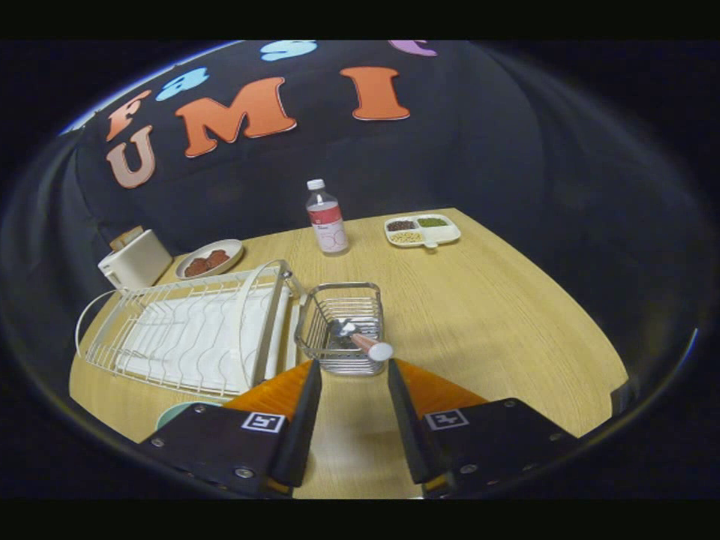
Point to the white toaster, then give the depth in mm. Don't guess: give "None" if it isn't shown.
(135, 262), 466 millimetres
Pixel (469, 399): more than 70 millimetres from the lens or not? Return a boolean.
true
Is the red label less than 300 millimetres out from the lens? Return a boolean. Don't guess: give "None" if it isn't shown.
false
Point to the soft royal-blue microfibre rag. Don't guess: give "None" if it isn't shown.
None
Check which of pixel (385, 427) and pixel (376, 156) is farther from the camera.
pixel (376, 156)
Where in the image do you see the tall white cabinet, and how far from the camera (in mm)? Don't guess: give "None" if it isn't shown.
None
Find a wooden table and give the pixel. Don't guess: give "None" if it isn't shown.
(495, 337)
